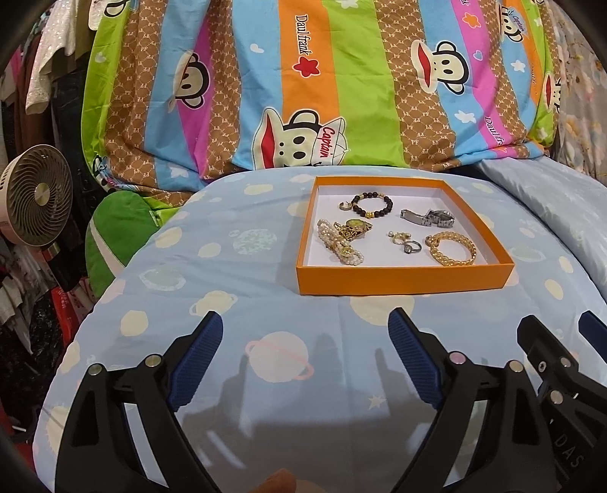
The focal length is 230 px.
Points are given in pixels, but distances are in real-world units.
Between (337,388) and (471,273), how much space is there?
142 millimetres

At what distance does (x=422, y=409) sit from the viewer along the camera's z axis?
0.10 m

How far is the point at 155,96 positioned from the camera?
1.241ft

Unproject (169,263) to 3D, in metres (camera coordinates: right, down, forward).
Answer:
(-0.159, 0.021, 0.245)

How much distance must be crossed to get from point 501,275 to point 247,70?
625 mm

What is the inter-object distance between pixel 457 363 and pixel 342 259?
0.17 m

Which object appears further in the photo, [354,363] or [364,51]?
[364,51]

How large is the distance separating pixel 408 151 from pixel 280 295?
0.44 metres

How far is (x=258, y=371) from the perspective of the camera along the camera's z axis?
0.14 metres

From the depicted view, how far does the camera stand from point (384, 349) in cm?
14.6

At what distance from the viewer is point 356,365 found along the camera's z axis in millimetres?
139

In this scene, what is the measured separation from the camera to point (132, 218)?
1.394ft

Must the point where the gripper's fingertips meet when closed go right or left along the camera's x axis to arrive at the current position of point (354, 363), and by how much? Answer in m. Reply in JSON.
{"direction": "right", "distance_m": 0.035}

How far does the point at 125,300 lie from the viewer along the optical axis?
0.647ft

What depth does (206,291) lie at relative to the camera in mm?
205

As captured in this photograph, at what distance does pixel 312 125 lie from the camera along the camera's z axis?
477 millimetres

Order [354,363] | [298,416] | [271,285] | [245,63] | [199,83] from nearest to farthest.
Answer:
[298,416] → [354,363] → [271,285] → [245,63] → [199,83]

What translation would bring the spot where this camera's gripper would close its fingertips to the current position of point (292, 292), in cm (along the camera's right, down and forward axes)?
(-0.9, 0.5, 6.9)

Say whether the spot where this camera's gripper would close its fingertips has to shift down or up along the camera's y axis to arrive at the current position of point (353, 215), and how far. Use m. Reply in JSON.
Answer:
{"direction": "up", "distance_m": 0.075}

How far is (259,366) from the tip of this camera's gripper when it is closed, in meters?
0.06

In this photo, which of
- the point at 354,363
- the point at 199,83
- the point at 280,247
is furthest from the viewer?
the point at 199,83

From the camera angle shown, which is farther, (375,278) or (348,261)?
(348,261)

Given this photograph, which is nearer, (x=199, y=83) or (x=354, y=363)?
(x=354, y=363)

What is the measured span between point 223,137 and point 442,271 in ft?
1.87

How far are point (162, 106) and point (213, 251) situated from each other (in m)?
0.44

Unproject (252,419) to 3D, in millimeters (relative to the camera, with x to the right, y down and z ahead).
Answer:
(-32, 107, 113)

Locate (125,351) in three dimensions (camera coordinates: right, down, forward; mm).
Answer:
(-158, 94, 146)
